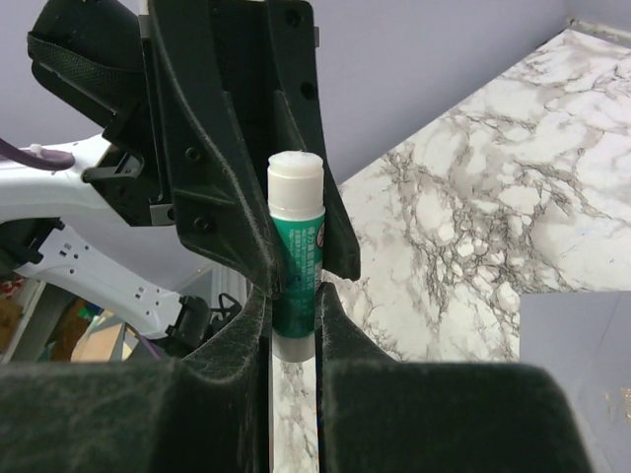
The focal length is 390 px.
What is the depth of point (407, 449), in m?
0.029
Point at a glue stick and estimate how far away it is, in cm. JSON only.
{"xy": [294, 171], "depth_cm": 11.4}
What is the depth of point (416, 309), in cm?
50.3
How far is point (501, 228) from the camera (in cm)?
50.0
